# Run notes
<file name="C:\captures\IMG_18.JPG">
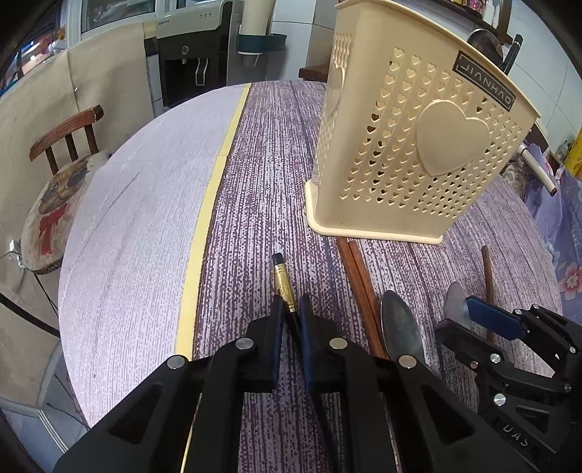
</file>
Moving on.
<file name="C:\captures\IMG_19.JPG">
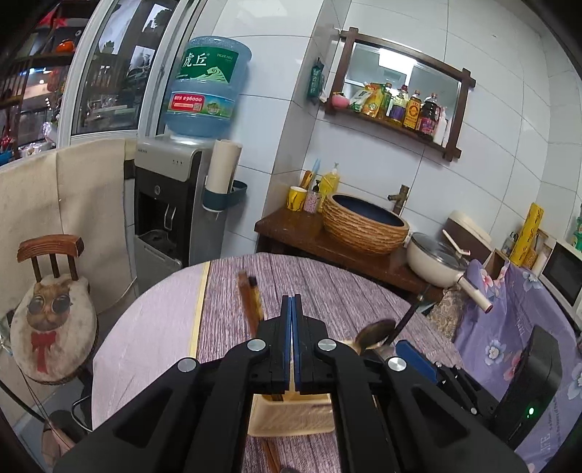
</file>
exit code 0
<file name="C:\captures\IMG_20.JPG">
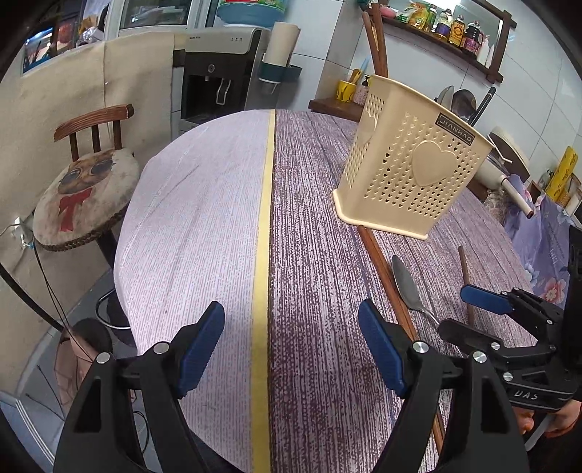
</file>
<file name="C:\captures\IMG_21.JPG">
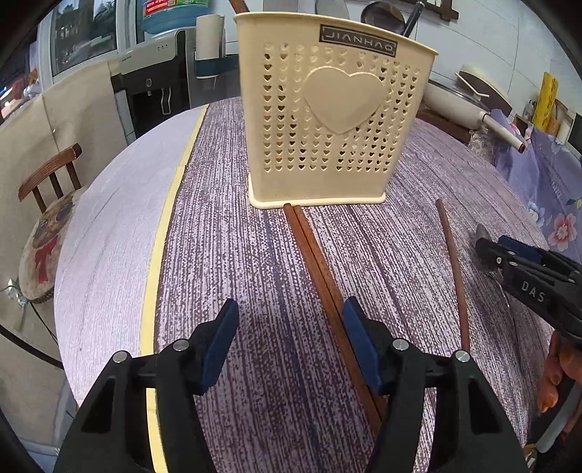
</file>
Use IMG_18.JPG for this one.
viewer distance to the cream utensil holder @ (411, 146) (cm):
9.8
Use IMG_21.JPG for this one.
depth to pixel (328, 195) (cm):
19.1
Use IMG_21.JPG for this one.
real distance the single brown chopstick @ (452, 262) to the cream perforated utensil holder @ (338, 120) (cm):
15.1
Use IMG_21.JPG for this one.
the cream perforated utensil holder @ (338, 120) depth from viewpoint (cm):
13.4
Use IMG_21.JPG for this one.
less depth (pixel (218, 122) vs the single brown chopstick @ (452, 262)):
single brown chopstick @ (452, 262)
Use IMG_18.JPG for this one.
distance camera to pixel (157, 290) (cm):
12.3
